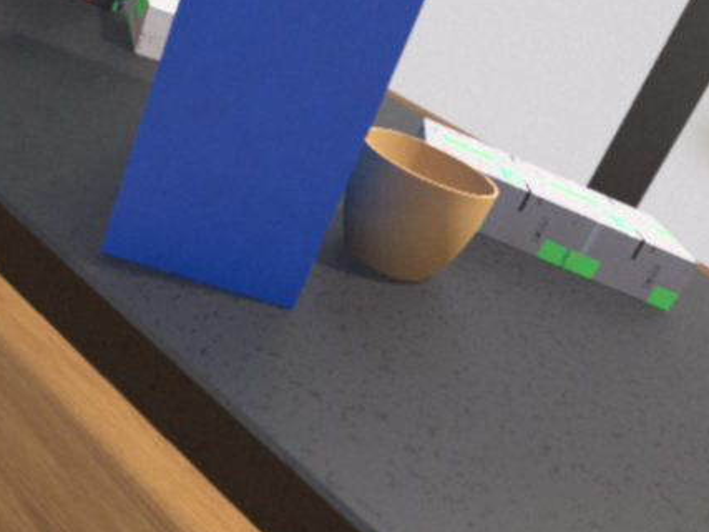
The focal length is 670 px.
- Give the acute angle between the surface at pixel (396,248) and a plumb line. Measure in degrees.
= 18
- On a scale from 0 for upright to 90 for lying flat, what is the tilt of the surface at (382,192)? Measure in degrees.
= 4
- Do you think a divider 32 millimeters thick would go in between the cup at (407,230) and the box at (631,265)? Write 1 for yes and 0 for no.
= 1
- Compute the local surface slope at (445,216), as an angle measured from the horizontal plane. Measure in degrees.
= 86
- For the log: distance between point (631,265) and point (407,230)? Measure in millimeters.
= 217
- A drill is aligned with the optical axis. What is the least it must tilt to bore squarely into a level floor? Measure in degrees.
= 66
